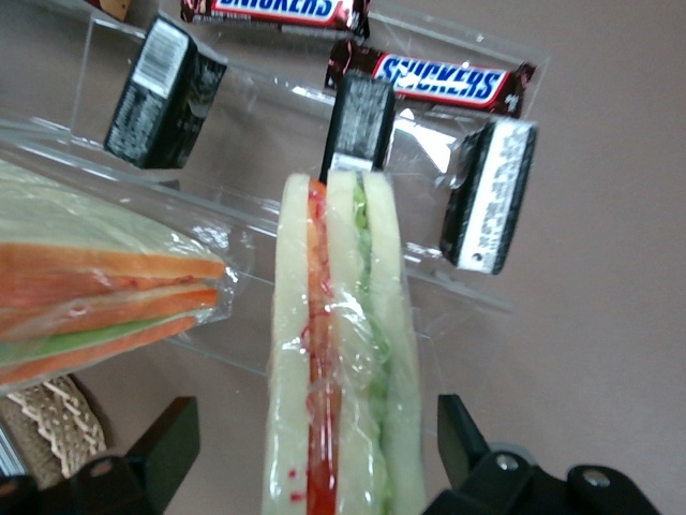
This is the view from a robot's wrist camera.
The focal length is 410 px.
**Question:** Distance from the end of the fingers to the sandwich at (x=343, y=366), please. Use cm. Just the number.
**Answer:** 3.0

